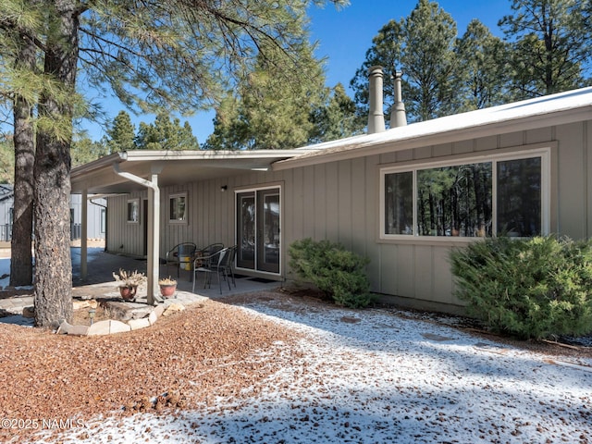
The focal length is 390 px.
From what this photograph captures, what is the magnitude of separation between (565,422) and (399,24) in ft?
57.6

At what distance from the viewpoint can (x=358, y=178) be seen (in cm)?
595

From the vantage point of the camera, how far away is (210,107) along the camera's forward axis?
568 centimetres

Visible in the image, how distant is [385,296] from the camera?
18.6 ft

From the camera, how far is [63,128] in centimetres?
396

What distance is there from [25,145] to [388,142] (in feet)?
20.9

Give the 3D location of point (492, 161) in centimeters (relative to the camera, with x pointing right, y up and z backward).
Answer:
(232, 72, -459)

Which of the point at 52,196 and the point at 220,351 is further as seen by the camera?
the point at 52,196

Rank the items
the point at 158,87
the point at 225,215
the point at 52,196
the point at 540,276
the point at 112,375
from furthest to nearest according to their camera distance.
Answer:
the point at 225,215
the point at 158,87
the point at 52,196
the point at 540,276
the point at 112,375

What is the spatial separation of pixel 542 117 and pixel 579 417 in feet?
9.39

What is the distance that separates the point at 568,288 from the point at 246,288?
472cm

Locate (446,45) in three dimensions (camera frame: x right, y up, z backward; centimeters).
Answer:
(615, 721, -1588)

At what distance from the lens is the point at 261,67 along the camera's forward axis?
517cm

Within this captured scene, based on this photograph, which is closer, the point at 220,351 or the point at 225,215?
the point at 220,351

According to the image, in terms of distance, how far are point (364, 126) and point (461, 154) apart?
1334cm

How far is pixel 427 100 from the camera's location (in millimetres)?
16359

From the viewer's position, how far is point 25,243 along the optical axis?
6988mm

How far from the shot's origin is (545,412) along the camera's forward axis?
2367 millimetres

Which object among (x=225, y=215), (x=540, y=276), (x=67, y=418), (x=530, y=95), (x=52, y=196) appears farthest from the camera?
(x=530, y=95)

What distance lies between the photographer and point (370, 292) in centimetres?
581

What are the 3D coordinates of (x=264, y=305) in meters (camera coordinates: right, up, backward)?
(-0.45, -1.18, -5.46)

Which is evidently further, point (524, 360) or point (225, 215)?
point (225, 215)

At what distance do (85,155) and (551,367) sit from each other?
664 cm
